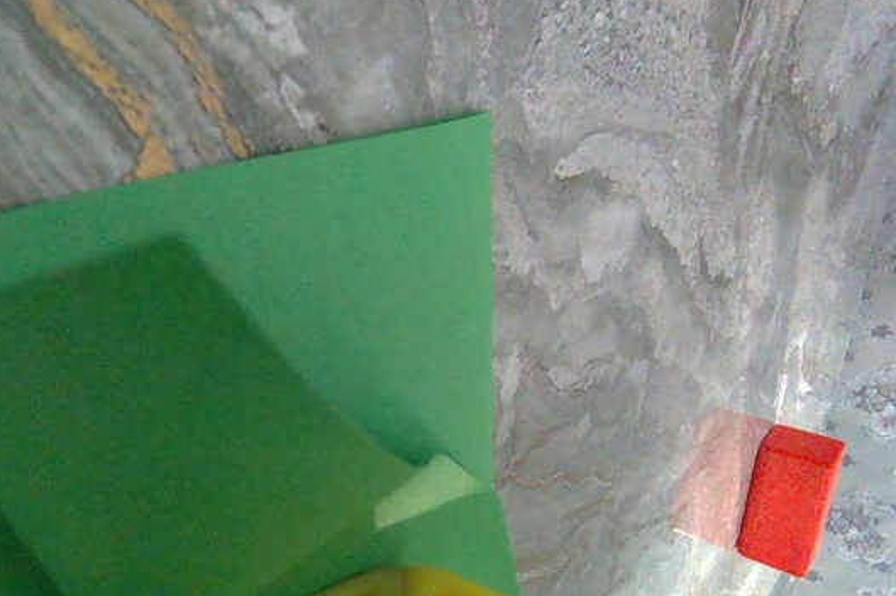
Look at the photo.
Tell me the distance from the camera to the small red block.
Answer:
about 29.2 cm
